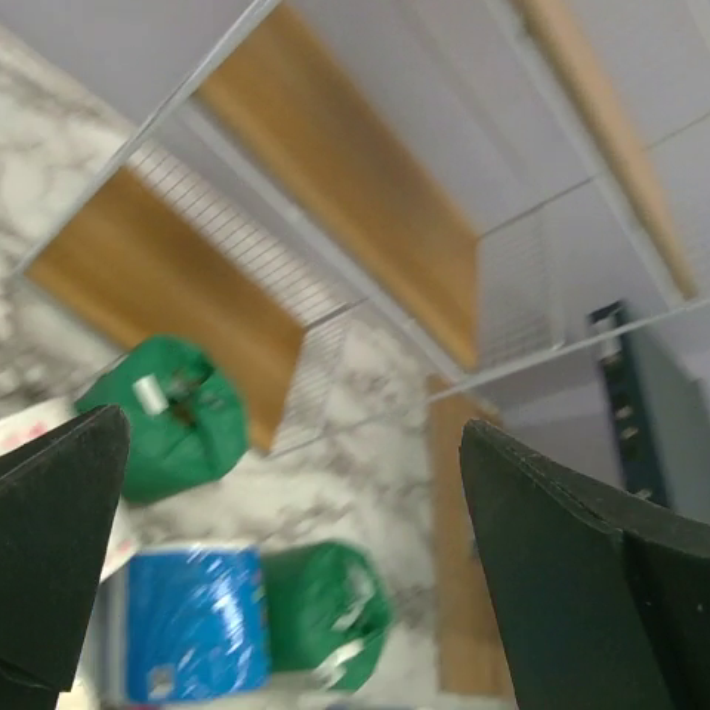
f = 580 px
The way the green-wrapped paper towel roll at (184, 410) must go, vertically in the frame, to land at the blue roll at (187, 629) is down.
In image terms, to be aligned with the gripper, the blue roll at (187, 629) must travel to the right.
In the image, the sideways direction toward the green-wrapped paper towel roll at (184, 410) for the gripper is left.
